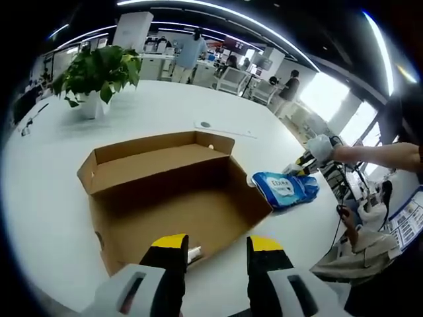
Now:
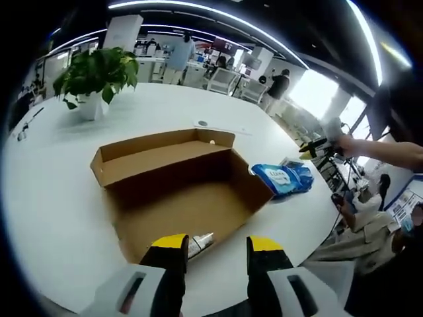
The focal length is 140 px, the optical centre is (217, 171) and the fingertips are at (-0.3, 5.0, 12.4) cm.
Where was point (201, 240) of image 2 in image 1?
[189, 252]
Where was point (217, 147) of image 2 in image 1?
[215, 153]
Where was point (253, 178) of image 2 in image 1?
[251, 190]
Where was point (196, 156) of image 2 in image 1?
[191, 163]
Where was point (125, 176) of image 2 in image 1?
[113, 183]
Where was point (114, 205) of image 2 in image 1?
[101, 213]
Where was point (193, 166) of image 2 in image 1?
[189, 173]
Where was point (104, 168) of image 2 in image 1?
[96, 172]
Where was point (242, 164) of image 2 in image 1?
[241, 174]
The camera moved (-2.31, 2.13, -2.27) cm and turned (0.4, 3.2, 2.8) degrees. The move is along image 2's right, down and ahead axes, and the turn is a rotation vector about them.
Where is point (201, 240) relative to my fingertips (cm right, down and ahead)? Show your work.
In image 1: (189, 252)
Lens distortion: too large to triangulate
Depth by eye ≈ 22.3 cm
Right of the camera ≈ -2.8 cm
Down from the camera ≈ 11.9 cm
From the fingertips = (right, down, depth) − fingertips = (-2.8, 11.9, 22.3) − (-0.3, 5.0, 12.4) = (-2.5, 6.9, 9.9) cm
Between the fingers? no
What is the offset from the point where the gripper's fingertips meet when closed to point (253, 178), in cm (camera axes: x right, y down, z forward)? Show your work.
In image 1: (251, 190)
Lens distortion: small
Corrected for the turn = (251, 190) rotated by (-0.4, -3.2, -2.8) degrees = (244, 189)
Parallax in y = 189 − 178 = 11 px
Pixels from centre = 189 − 171 = 18 px
Depth = (focal length × move down − pixels from centre × move ahead) / parallax = (140 × 2.13 − 18 × (-2.27)) / 11 = (298.2 − (-40.86)) / 11 = 339.06 / 11 = 30.8 cm
Right of the camera ≈ 8.1 cm
Down from the camera ≈ 1.5 cm
From the fingertips = (right, down, depth) − fingertips = (8.1, 1.5, 30.8) − (-0.3, 5.0, 12.4) = (8.4, -3.5, 18.4) cm
Between the fingers? no
